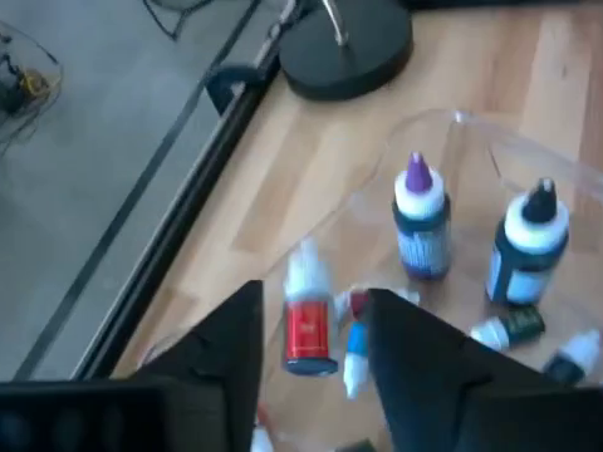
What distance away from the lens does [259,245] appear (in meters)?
0.375

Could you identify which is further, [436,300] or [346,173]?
[346,173]

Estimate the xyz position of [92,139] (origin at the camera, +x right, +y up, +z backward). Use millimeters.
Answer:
(-1168, 480, -2204)

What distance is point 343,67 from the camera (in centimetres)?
43.4

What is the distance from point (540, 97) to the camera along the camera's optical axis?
0.372m

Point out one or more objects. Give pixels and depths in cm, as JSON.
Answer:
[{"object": "white cap", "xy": [307, 276], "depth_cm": 10.8}, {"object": "purple cap", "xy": [418, 175], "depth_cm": 23.3}]

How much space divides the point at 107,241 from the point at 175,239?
62.05 inches

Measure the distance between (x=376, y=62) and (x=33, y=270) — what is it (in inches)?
75.15

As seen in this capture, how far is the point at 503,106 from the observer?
0.378 meters

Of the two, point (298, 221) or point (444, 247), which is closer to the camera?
point (444, 247)

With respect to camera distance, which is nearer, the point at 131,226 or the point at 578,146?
the point at 578,146

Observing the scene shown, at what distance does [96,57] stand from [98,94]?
0.434 meters

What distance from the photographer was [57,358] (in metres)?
1.511

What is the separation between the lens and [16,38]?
320.6 cm

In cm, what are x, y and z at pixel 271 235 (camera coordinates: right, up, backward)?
(-2.8, -0.9, -37.7)

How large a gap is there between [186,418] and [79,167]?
239.1cm

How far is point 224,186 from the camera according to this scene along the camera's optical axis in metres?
0.429

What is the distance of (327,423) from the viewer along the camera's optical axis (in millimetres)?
278
